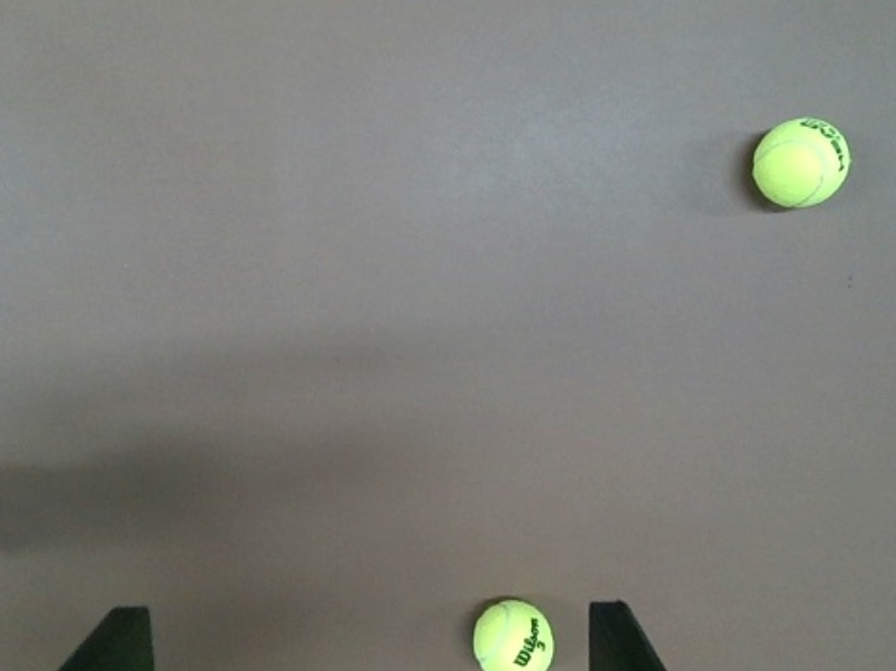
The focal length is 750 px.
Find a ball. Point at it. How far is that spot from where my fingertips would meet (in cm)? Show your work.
Where the fingertips would meet: at (372, 614), depth ~ 16.4 cm
Ball: at (802, 160), depth ~ 53.9 cm
Forward = object depth - fingertip depth = 53.9 - 16.4 = 37.5 cm
Right of the fingertips ~ 29.0 cm
Down from the fingertips ~ -19.5 cm
Straight-line distance = sqrt(forward**2 + right**2 + down**2) = sqrt(37.5**2 + 29.0**2 + (-19.5)**2) = 51.3 cm
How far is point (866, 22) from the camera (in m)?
0.577
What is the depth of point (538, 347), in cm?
62.6
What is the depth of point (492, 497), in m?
0.648
